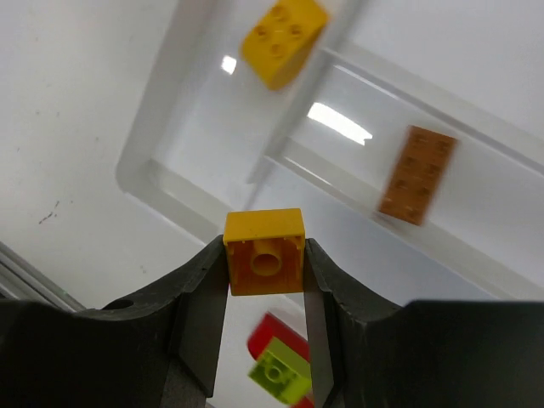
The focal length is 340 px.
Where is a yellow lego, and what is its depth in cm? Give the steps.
Pixel: (276, 48)
Endpoints: (261, 18), (306, 57)
Span in pixels = √((306 − 261)² + (57 − 18)²) = 60 px
Physical span ≈ 3.8 cm
Distance = focal length × physical span ÷ span in pixels = 340 × 3.8 ÷ 60 = 21.5 cm
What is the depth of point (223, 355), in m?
0.313
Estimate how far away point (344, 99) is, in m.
0.243
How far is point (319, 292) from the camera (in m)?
0.087
